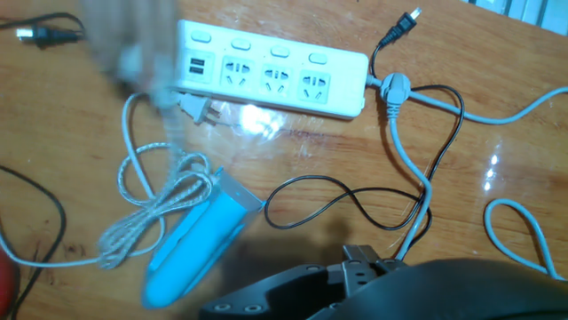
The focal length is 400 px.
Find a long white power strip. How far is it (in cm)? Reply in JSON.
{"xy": [243, 67], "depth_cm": 42.9}
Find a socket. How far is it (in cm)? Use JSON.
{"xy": [314, 80], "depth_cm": 43.8}
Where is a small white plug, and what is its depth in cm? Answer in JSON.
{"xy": [193, 105], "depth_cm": 43.9}
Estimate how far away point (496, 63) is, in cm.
49.7
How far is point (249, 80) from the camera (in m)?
0.431
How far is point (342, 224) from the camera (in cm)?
47.6
